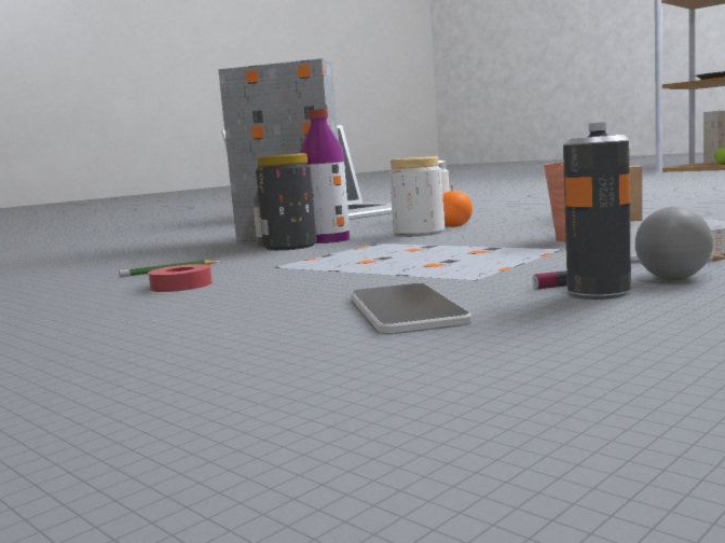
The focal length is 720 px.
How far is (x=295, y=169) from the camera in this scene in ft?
3.444

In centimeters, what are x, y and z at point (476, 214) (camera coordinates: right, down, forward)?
(22.1, -11.0, 139.2)

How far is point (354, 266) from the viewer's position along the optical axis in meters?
0.867

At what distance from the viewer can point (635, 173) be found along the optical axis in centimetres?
109.3

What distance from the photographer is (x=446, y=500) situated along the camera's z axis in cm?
27.7

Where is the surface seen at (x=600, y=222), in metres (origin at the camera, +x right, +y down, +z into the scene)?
(0.194, -0.040, 0.580)

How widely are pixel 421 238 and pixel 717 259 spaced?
1.520ft

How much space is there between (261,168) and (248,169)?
0.157 metres

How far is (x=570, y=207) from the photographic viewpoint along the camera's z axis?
0.596 meters

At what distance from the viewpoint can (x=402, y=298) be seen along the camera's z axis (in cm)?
61.8

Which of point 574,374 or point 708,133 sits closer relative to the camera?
point 574,374

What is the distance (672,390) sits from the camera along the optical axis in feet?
1.223

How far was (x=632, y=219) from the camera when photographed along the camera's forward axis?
1106 millimetres

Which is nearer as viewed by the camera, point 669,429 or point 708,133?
point 669,429

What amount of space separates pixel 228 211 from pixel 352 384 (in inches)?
64.15

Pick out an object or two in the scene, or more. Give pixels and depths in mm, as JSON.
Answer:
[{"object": "jar", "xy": [286, 202], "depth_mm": 1052}, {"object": "ball", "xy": [673, 242], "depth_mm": 616}, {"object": "can", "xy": [598, 217], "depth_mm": 579}]

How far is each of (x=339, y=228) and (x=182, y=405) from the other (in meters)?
0.724

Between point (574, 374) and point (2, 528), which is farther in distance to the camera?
point (574, 374)
